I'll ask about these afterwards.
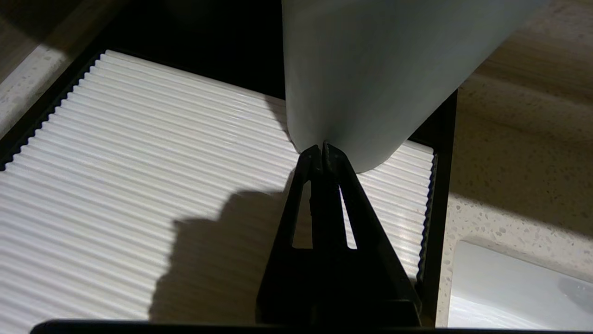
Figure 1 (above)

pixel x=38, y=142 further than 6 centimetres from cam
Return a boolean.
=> true
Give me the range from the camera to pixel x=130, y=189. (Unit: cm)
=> about 13.9 centimetres
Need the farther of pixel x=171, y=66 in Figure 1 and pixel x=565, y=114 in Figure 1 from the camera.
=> pixel x=565, y=114 in Figure 1
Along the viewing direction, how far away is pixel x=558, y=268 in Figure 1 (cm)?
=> about 21.2 centimetres
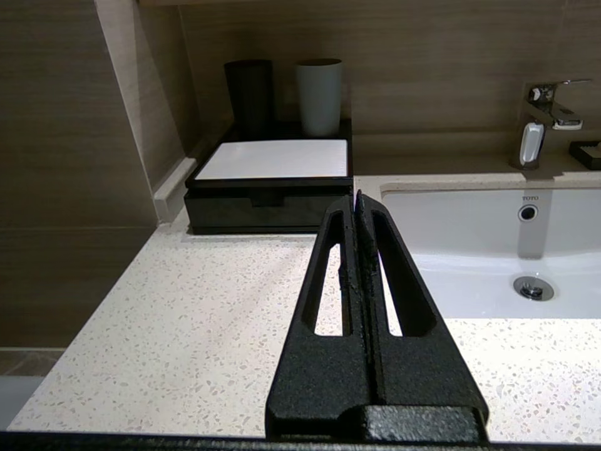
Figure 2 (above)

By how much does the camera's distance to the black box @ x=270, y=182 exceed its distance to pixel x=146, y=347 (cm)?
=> about 12.1 centimetres
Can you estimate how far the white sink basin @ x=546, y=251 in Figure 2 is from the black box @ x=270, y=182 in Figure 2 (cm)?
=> about 48.8 centimetres
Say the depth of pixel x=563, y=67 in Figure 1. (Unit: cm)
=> about 20.4 centimetres
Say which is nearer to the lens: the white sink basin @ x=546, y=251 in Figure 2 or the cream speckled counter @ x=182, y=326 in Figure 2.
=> the cream speckled counter
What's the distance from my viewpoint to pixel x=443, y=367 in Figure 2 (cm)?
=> about 7.3 centimetres
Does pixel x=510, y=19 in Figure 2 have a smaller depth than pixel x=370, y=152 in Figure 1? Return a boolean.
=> false
